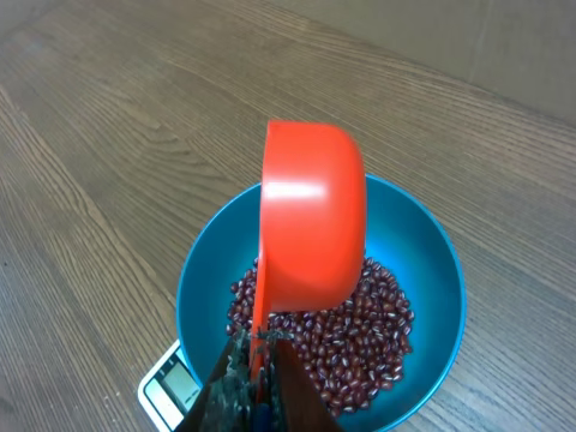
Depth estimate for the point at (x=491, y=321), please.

11.7 inches

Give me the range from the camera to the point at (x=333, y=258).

4.0 inches

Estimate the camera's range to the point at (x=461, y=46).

15.6 inches

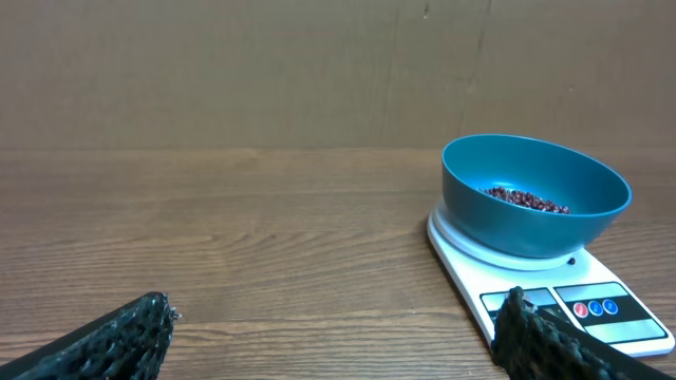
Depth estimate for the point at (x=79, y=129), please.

22.0 inches

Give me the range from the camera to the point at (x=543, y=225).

10.8 inches

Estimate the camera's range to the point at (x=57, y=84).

20.6 inches

